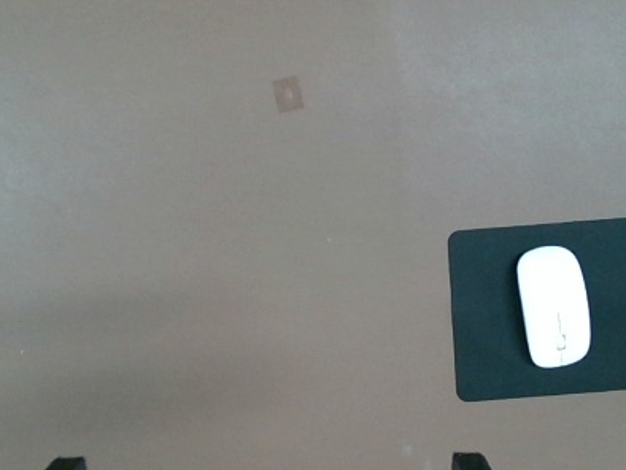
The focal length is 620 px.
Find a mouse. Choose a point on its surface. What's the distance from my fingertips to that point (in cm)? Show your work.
Where the fingertips would meet: pixel (272, 466), depth ≈ 16.4 cm
Mouse: pixel (552, 283), depth ≈ 55.3 cm
Ahead = object depth - fingertip depth = 55.3 - 16.4 = 38.9 cm
Right of the fingertips ≈ 22.7 cm
Down from the fingertips ≈ -1.8 cm
Total distance = √(ahead² + right² + down²) = √(38.9² + 22.7² + (-1.8)²) = 45.1 cm
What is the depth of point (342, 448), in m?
0.584
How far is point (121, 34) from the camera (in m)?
0.544
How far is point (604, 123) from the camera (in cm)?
54.9
